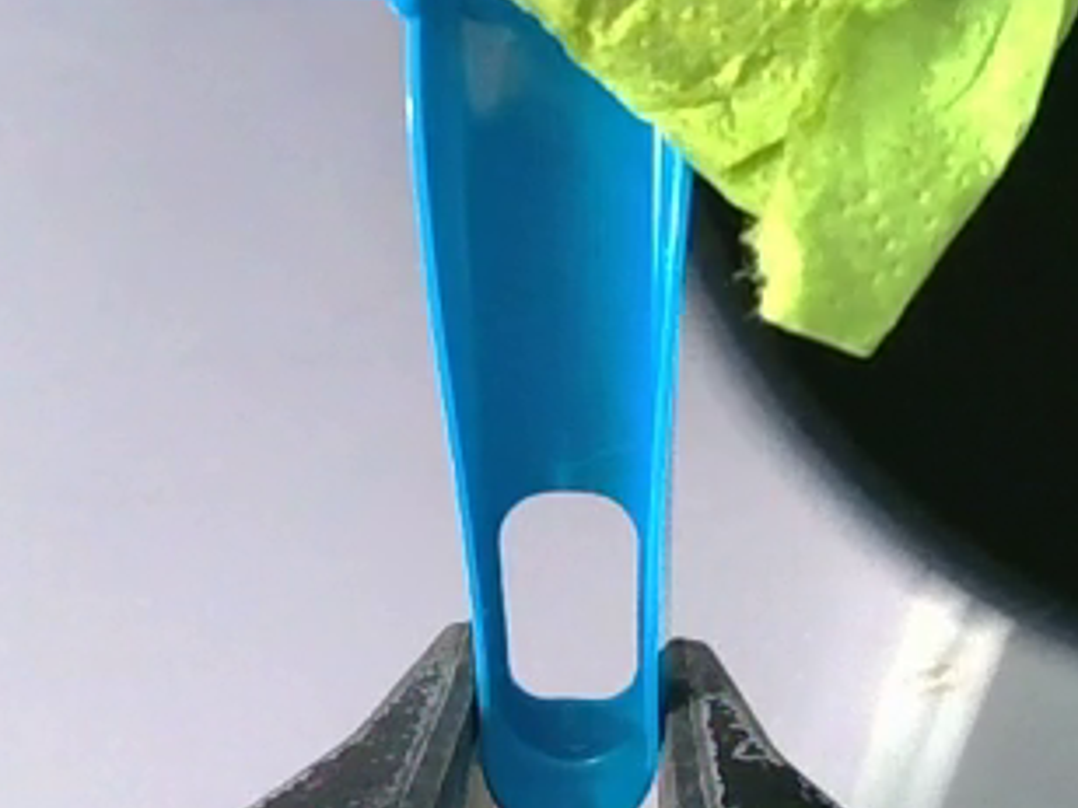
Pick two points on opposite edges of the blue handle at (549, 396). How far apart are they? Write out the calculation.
True size ≈ 1.9 cm
Edges: (446, 405), (672, 386)
Size in pixels = sqrt((672 - 446)^2 + (405 - 386)^2) = 227 px
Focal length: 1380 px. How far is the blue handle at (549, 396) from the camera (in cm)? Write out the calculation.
Distance from the camera = focal length * true size / size in pixels = 1380 * 1.9 / 227 = 11.6 cm
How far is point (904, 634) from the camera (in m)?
0.499
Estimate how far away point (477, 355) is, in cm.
11.2
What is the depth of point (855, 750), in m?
0.519
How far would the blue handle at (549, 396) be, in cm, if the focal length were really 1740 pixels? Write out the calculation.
Distance from the camera = focal length * true size / size in pixels = 1740 * 1.9 / 227 = 14.6 cm
